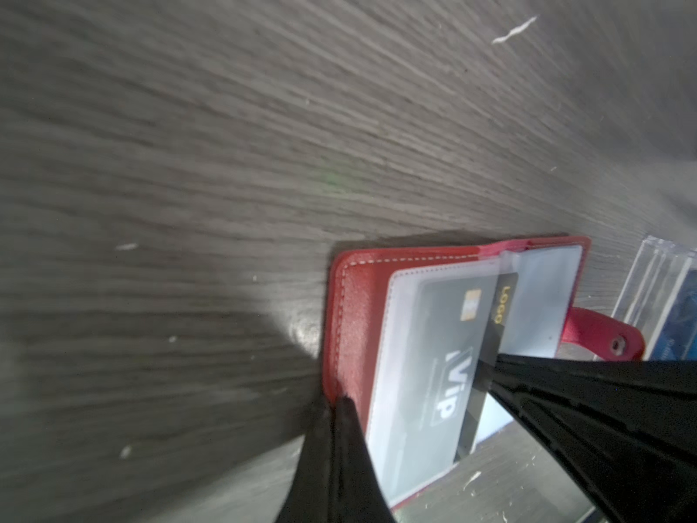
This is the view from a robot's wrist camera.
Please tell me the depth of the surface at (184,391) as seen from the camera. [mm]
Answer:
about 66mm
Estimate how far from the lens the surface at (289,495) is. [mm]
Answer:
about 60mm
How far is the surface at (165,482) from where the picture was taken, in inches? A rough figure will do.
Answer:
about 3in
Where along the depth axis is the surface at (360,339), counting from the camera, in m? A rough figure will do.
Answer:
about 0.09m
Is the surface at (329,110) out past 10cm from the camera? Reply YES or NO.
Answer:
NO
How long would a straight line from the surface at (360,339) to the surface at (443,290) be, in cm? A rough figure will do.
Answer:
about 3cm
